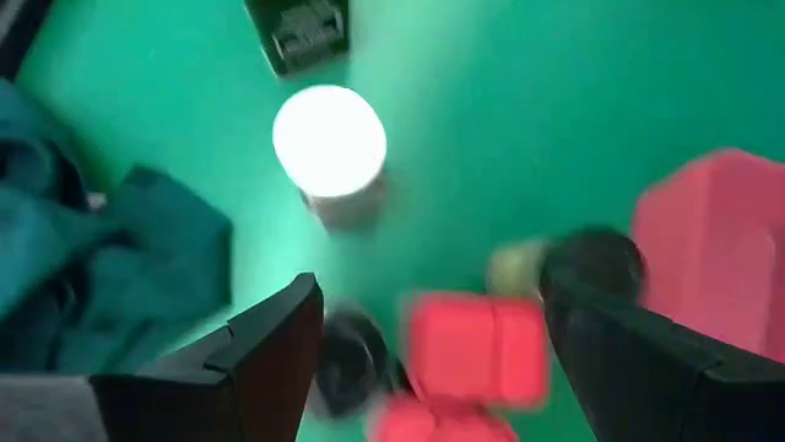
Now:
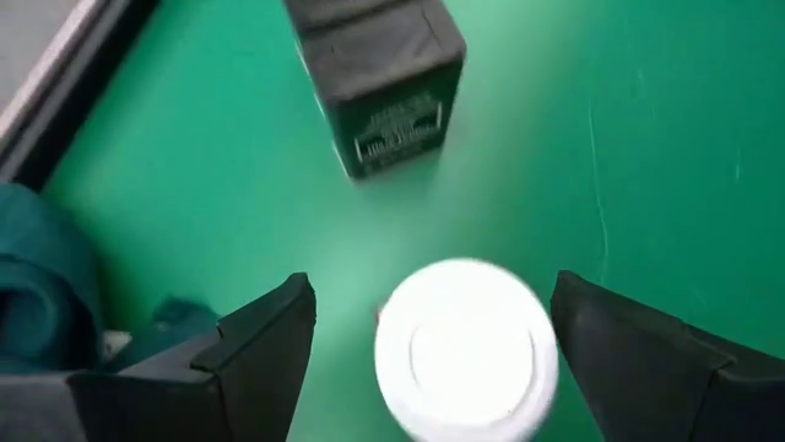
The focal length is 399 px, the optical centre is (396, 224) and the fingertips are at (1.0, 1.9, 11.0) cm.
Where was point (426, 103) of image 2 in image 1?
[325, 7]
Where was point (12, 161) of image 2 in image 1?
out of view
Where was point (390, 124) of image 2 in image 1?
[299, 23]
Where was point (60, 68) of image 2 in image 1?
out of view
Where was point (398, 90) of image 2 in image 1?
out of view
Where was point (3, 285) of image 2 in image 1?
[3, 138]
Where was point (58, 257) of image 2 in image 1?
[42, 128]
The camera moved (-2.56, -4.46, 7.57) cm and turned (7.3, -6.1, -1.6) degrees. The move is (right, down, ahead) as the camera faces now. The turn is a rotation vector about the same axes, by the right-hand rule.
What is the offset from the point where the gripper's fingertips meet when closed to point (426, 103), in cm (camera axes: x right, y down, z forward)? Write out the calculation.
Match in image 1: (325, 7)
Lens distortion: small
With the camera's turn undone = (325, 7) rotated by (-7.3, 6.1, 1.6) degrees = (376, 70)
Shift in x = 376 - 426 = -50 px
Pixels from centre = 376 - 396 = -20 px
Depth = (focal length * move right - pixels from centre * move ahead) / shift = (399 * (-2.56) - (-20) * 7.57) / (-50) = (-1021.44 - (-151.4)) / (-50) = -870.04 / (-50) = 17.4 cm
Right of the camera = (x - centre x) * depth / focal length = (426 - 396) * 17.4 / 399 = 1.3 cm
Down from the camera = (y - centre y) * depth / focal length = (103 - 224) * 17.4 / 399 = -5.3 cm
From the fingertips = (right, down, depth) - fingertips = (1.3, -5.3, 17.4) - (1.0, 1.9, 11.0) = (0.3, -7.2, 6.4) cm
Is that point where the fingertips would close? no
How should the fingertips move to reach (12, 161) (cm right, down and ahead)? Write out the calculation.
Match in image 1: out of view, so can't triangulate
Depth ~ 20.7 cm
Right of the camera ~ -20.2 cm
Down from the camera ~ -3.3 cm
From the fingertips = (right, down, depth) - fingertips = (-20.2, -3.3, 20.7) - (1.0, 1.9, 11.0) = (-21.2, -5.2, 9.7) cm
Is that point where the fingertips would close? no
